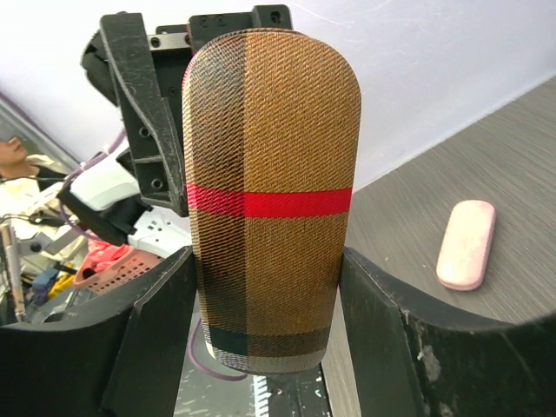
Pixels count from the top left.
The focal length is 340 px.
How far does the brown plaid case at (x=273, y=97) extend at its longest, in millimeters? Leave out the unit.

133

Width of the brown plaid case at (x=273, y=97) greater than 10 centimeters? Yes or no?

No

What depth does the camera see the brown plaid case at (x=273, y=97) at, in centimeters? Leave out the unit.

10.7

